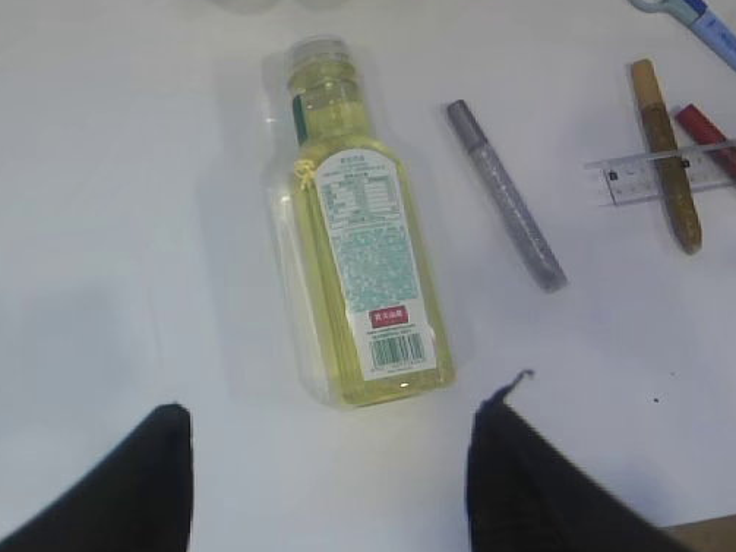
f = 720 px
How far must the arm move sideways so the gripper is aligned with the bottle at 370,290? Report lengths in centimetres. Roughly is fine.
right by 2 centimeters

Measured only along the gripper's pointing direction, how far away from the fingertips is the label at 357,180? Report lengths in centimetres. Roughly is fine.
26 centimeters

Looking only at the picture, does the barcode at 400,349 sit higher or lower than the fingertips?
higher

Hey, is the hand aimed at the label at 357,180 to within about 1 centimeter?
nope

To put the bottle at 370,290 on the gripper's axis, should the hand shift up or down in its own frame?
down

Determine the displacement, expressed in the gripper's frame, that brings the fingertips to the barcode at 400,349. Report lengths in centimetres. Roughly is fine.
right by 4 centimeters / down by 9 centimeters / forward by 21 centimeters

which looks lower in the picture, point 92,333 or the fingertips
the fingertips

